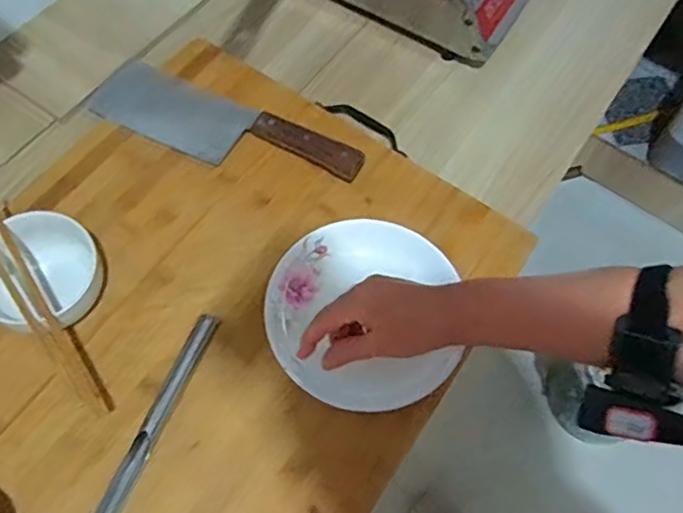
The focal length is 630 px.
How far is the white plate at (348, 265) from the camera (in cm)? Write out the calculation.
Opposite edges: (269, 347), (464, 347)
Actual span ≈ 17.1 cm
Apparent span = 464 − 269 = 195 px
Distance = focal length × actual span ÷ apparent span = 630 × 17.1 ÷ 195 = 55.2 cm
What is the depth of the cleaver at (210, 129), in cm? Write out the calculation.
Opposite edges: (103, 82), (351, 181)
Actual span ≈ 27.6 cm
Apparent span = √((351 − 103)² + (181 − 82)²) = 267 px
Distance = focal length × actual span ÷ apparent span = 630 × 27.6 ÷ 267 = 65.1 cm
